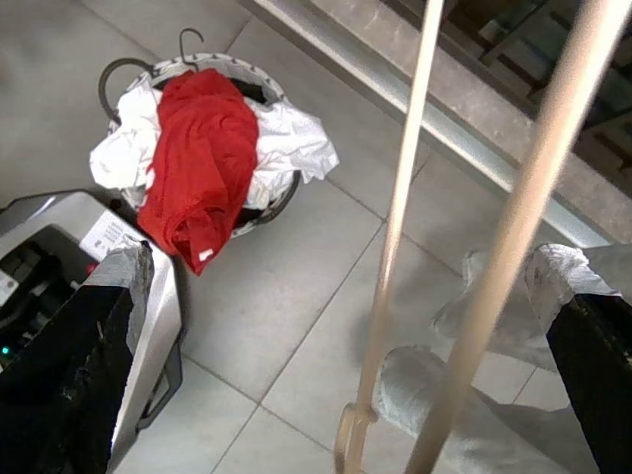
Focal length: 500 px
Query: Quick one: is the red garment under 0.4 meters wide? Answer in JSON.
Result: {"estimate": true}
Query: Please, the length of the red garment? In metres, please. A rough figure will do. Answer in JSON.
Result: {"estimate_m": 0.38}
